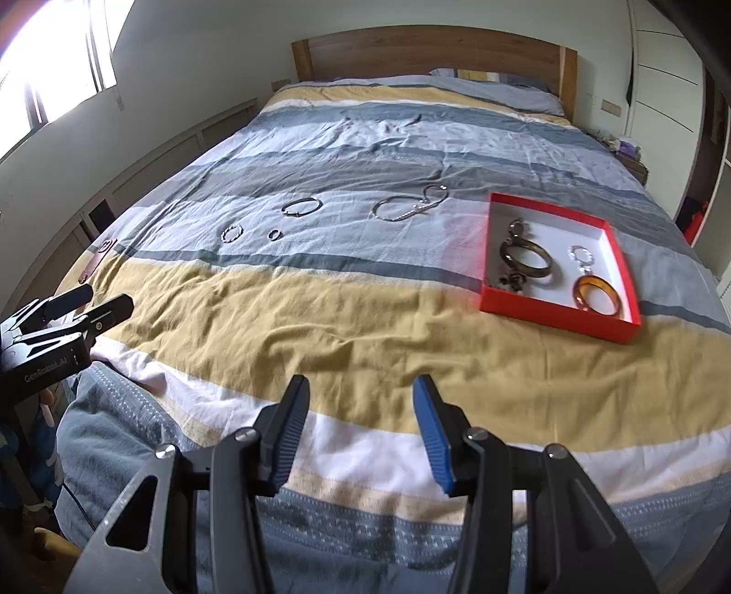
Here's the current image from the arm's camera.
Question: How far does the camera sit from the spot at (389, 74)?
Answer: Close to 131 centimetres.

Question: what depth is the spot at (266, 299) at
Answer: I'd say 32 centimetres.

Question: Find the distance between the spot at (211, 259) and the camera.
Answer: Close to 40 centimetres.

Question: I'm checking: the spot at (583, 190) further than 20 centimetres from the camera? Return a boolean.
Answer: True

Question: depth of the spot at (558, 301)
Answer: Somewhere near 27 centimetres.

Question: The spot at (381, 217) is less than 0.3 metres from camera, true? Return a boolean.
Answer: False

